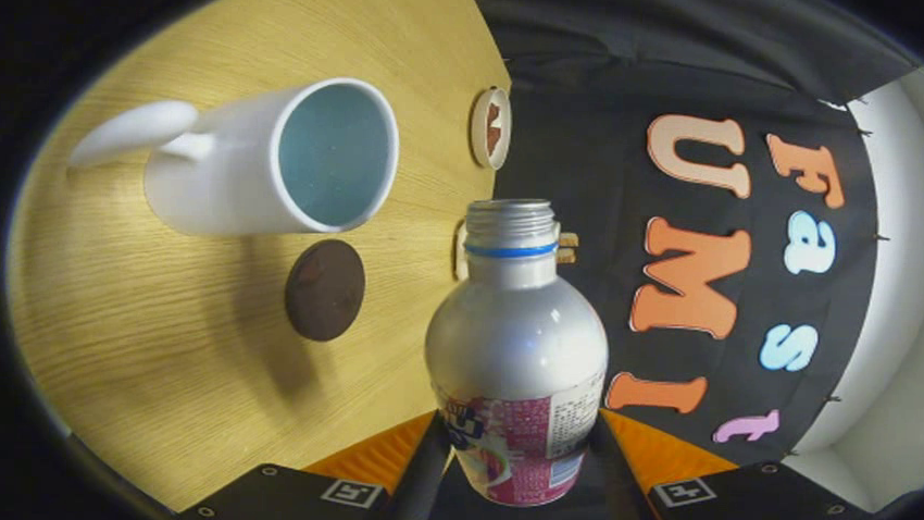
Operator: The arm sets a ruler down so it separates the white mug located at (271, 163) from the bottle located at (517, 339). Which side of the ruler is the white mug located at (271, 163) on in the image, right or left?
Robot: left
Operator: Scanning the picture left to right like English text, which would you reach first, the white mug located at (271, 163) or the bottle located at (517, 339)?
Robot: the white mug
